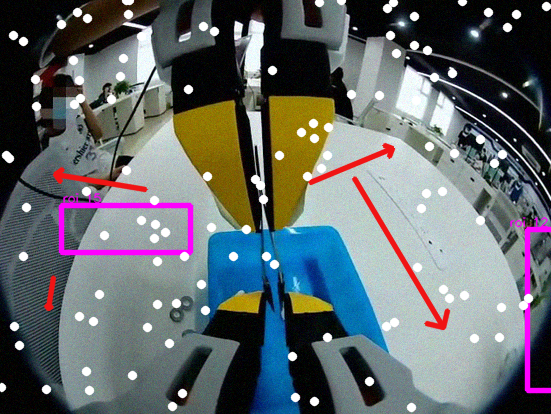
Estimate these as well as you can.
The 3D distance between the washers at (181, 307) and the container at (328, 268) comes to 15.2cm.
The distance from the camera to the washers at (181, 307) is 14.1cm.
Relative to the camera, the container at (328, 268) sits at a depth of 17.4cm.
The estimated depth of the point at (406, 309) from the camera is 15.8cm.
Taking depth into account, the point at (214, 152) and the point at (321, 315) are 8.3cm apart.
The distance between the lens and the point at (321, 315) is 7.5cm.
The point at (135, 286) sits 14.2cm from the camera.
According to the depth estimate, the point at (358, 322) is 11.9cm from the camera.
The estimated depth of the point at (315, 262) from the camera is 19.3cm.
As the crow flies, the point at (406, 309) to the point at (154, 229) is 34.1cm.
